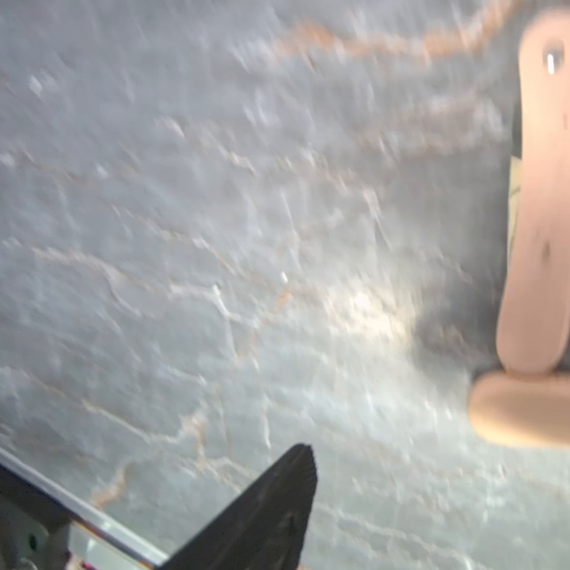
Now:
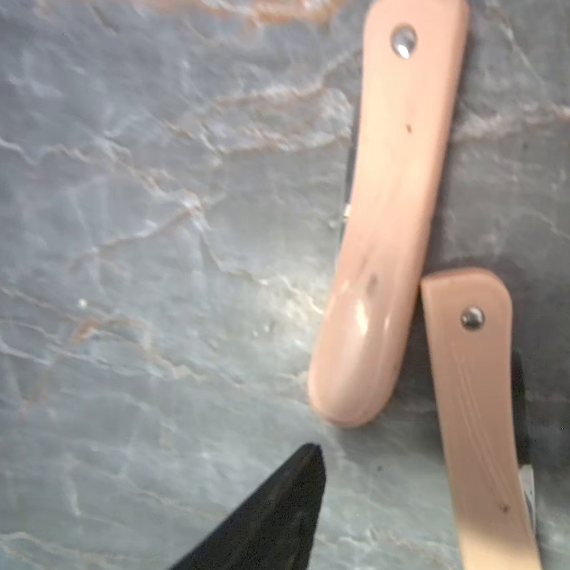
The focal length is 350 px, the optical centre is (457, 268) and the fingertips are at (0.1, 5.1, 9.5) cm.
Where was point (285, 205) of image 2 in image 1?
[442, 195]
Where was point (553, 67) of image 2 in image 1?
out of view
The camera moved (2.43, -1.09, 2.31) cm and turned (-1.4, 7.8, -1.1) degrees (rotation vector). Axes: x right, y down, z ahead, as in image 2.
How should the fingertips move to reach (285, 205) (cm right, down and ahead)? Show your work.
Same point in image 1: (442, 195)
Lens distortion: small
Corrected for the turn = (442, 195) rotated by (1.4, -7.8, 1.1) degrees = (395, 184)
Shift in x = 395 - 285 = 110 px
Pixels from centre = 395 - 457 = -62 px
Depth = (focal length * move right - pixels from centre * move ahead) / shift = (350 * 2.43 - (-62) * 2.31) / 110 = (850.5 - (-143.22)) / 110 = 993.72 / 110 = 9.0 cm
Right of the camera = (x - centre x) * depth / focal length = (285 - 457) * 9.0 / 350 = -4.4 cm
Down from the camera = (y - centre y) * depth / focal length = (205 - 268) * 9.0 / 350 = -1.6 cm
Offset = (right, down, depth) - fingertips = (-4.4, -1.6, 9.0) - (0.1, 5.1, 9.5) = (-4.5, -6.7, -0.5) cm
Between the fingers? no
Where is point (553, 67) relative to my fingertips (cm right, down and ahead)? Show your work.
Same point in image 1: out of view, so can't triangulate
Depth by eye: about 7.8 cm
Right of the camera: about 2.1 cm
Down from the camera: about -4.2 cm
Offset = (right, down, depth) - fingertips = (2.1, -4.2, 7.8) - (0.1, 5.1, 9.5) = (2.0, -9.3, -1.7) cm
Between the fingers? no
